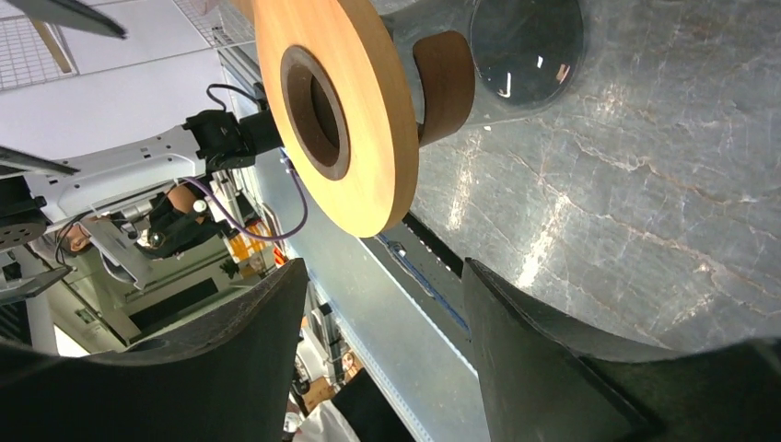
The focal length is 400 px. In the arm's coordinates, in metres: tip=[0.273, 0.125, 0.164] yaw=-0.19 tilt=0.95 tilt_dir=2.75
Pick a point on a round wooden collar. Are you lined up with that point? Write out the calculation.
Round wooden collar: at (334, 80)
Spot straight below the gripper: (612, 141)
Offset right in the picture ≈ -0.047 m
Offset up in the picture ≈ 0.054 m
Picture right, in the arm's axes = (cos(yaw), sin(yaw)) = (cos(-0.19), sin(-0.19)) = (0.982, -0.189)
Picture up, in the arm's axes = (-sin(yaw), cos(yaw)) = (0.189, 0.982)
Move = offset right × picture right + offset up × picture up = -0.047 × (0.982, -0.189) + 0.054 × (0.189, 0.982) = (-0.036, 0.062) m
Target = tip + move = (0.273, 0.125) + (-0.036, 0.062) = (0.237, 0.187) m
Distance to move = √((-0.036)² + 0.062²) = 0.072 m
Lined up (within 0.02 m)? 0.072 ≥ 0.02, so no
